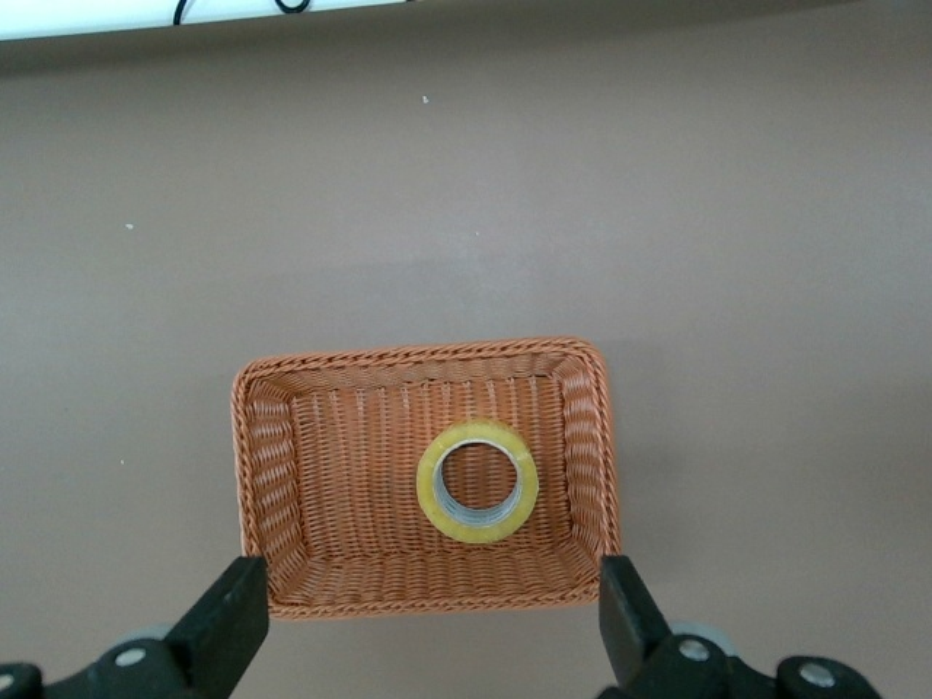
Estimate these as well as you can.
Given the gripper's current pointing direction, how far ahead of the fingertips is the basket seen at (271, 479)? Report lengths in m. A rough figure will do. Moving straight along its axis, the tool tip reaches the level of the basket seen at (271, 479) after 0.37 metres.
Tell me which way, left or right, the TCP should go for the basket seen at (271, 479). The basket seen at (271, 479) is positioned to the gripper's left.
